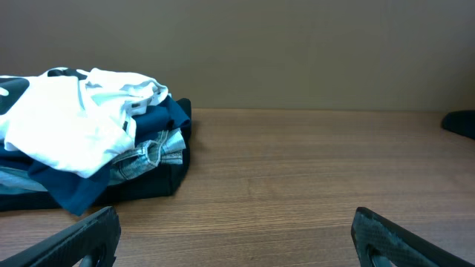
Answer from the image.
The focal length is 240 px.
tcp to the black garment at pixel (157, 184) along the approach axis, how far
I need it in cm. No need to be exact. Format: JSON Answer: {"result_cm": 20}
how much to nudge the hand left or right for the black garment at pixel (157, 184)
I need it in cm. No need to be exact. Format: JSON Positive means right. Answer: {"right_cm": -11}
